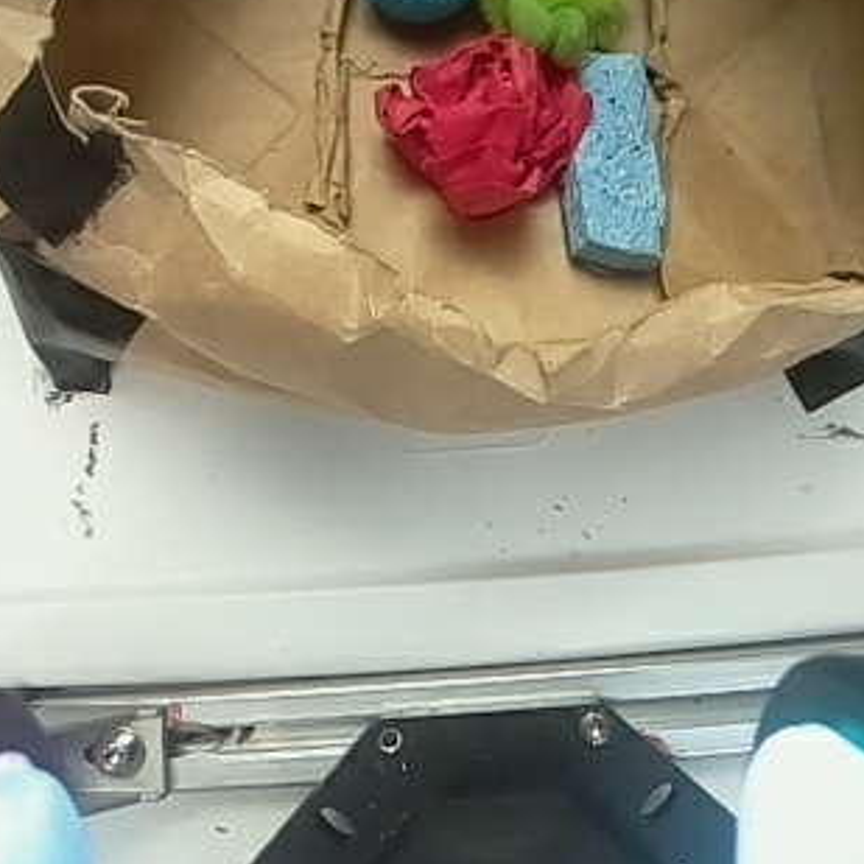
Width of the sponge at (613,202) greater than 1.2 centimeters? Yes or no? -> Yes.
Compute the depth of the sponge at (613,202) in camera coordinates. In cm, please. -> About 27.6 centimeters.
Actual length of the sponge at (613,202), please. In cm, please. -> About 6.7 centimeters, I think.
